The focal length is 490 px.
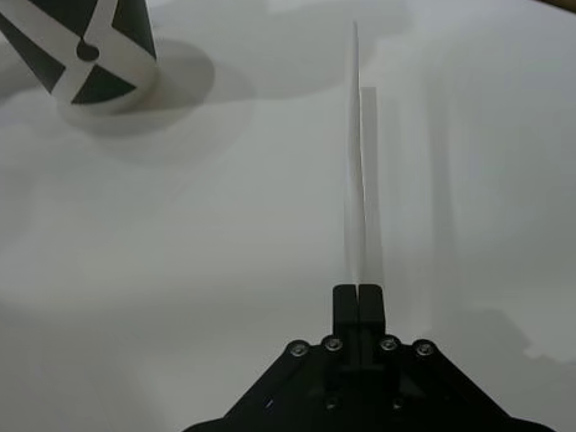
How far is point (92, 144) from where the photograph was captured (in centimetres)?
28.2

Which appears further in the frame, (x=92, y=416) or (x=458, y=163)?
(x=458, y=163)

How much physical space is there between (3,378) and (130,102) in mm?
158

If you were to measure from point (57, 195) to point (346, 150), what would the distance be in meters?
0.15

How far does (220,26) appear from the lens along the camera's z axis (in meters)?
0.34

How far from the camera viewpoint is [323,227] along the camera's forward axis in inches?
9.33

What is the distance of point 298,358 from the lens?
5.78 inches

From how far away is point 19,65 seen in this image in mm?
330

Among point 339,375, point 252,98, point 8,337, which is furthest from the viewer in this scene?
point 252,98

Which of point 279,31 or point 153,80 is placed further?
point 279,31

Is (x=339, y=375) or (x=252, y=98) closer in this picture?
(x=339, y=375)

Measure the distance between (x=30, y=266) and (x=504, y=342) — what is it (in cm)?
21.6

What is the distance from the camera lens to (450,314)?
20.6 centimetres

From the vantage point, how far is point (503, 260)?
0.22 metres

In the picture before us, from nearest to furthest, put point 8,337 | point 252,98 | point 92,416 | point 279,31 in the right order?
1. point 92,416
2. point 8,337
3. point 252,98
4. point 279,31

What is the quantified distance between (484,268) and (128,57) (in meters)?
0.21

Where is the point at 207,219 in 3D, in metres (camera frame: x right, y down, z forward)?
(-0.039, 0.001, 0.246)

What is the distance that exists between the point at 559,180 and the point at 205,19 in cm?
25.8

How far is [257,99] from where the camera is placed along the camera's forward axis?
0.29 metres

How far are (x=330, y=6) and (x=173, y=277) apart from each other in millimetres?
229

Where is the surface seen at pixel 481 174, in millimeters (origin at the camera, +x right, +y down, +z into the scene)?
(101, -22, 247)

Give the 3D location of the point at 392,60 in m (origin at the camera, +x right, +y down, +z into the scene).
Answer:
(0.067, -0.100, 0.304)

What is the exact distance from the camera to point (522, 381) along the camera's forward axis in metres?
0.19
